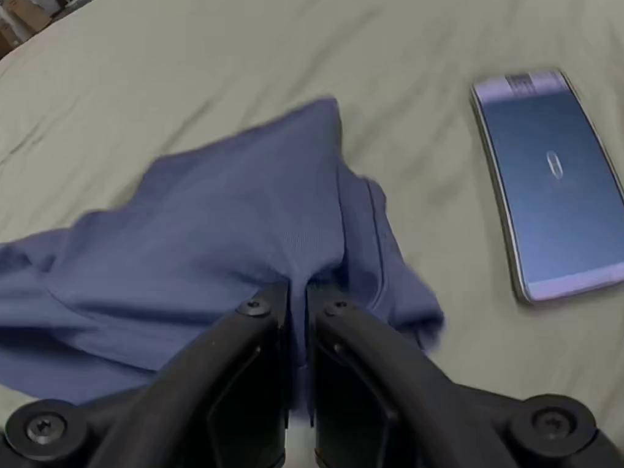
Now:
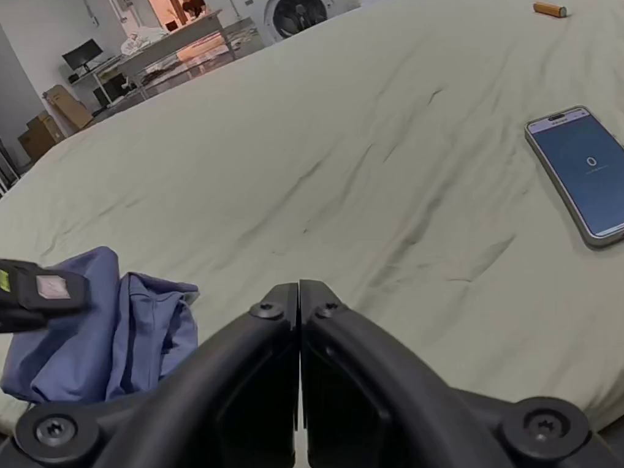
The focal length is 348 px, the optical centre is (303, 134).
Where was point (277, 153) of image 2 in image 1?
[177, 82]
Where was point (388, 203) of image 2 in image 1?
hidden
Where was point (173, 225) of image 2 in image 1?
[67, 169]
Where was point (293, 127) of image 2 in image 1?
[202, 48]
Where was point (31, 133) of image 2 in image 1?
out of view
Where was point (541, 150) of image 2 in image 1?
[486, 127]
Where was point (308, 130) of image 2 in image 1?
[215, 53]
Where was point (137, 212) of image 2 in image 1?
[43, 149]
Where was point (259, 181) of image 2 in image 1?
[151, 119]
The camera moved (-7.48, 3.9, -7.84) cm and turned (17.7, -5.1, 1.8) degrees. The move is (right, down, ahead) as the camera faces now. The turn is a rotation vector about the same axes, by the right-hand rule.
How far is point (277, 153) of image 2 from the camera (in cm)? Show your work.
In image 1: (177, 82)
Lens distortion: too large to triangulate
Estimated depth ≈ 47.2 cm
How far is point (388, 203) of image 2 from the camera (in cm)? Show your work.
In image 1: hidden, so can't triangulate
Estimated depth ≈ 30.6 cm
